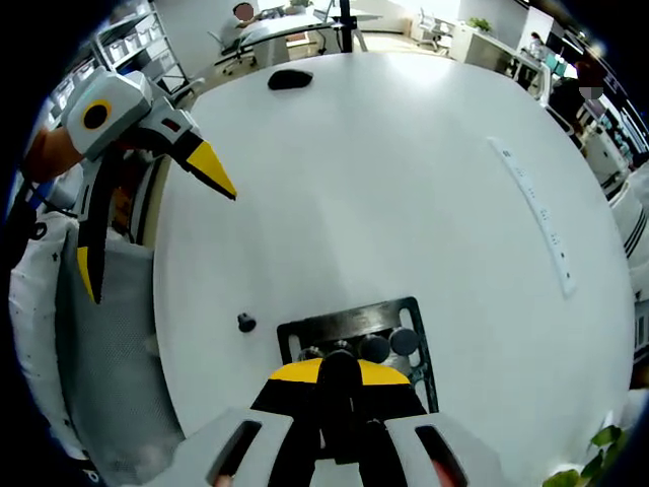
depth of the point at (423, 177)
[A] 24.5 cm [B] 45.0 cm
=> A
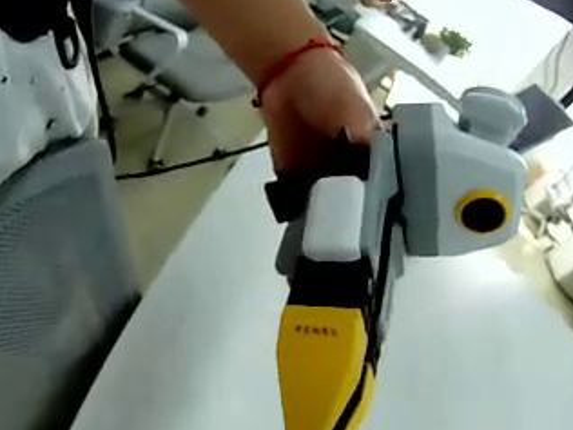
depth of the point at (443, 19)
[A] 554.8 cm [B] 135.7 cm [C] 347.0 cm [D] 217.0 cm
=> C
